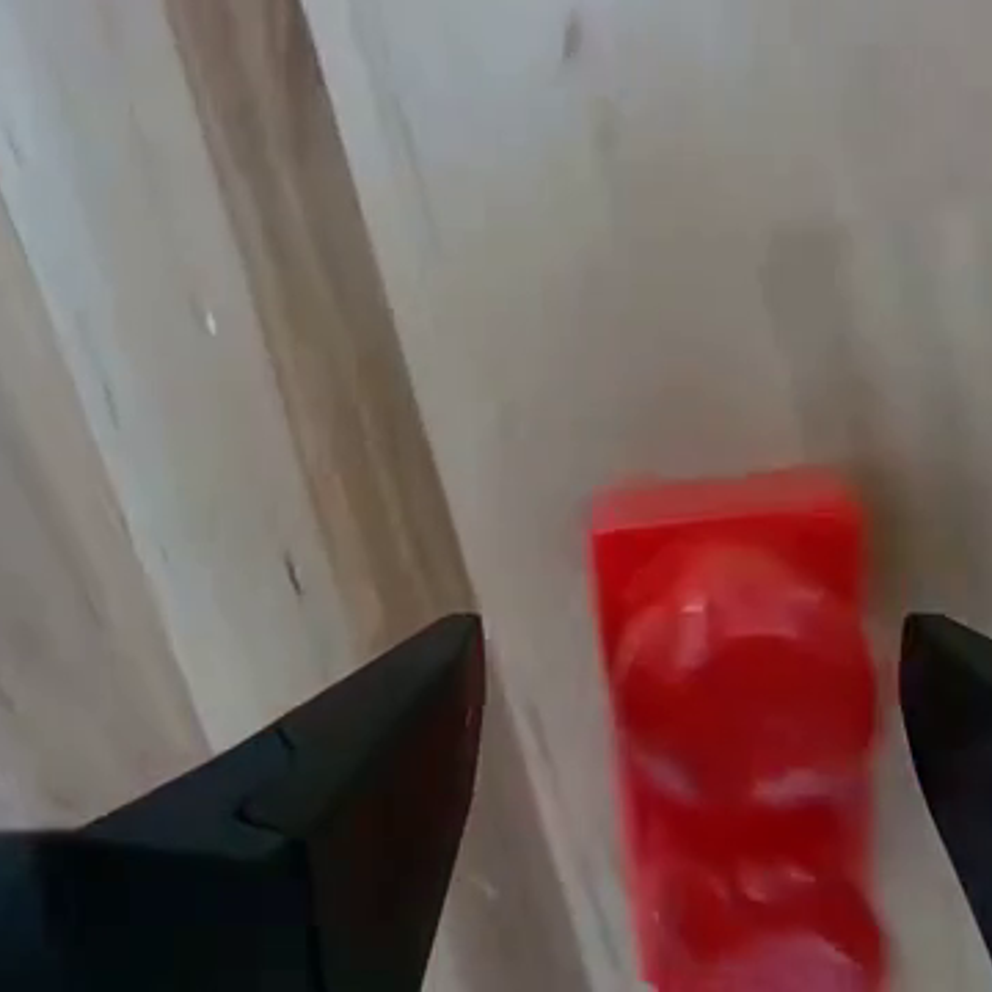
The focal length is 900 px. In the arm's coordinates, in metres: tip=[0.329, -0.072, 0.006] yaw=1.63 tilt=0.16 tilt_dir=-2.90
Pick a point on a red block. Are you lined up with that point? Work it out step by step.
Red block: at (734, 723)
Spot straight below the gripper: (702, 659)
Offset right in the picture ~ 0.003 m
Offset up in the picture ~ -0.004 m
Picture right, in the arm's axes = (cos(yaw), sin(yaw)) = (cos(1.63), sin(1.63)) = (-0.059, 0.998)
Picture up, in the arm's axes = (-sin(yaw), cos(yaw)) = (-0.998, -0.059)
Move = offset right * picture right + offset up * picture up = 0.003 * (-0.059, 0.998) + (-0.004) * (-0.998, -0.059) = (0.004, 0.003) m
Goal = tip + move = (0.329, -0.072) + (0.004, 0.003) = (0.333, -0.069) m
Distance to move = sqrt(0.004**2 + 0.003**2) = 0.005 m
Lined up (within 0.02 m)? 0.005 < 0.02, so yes
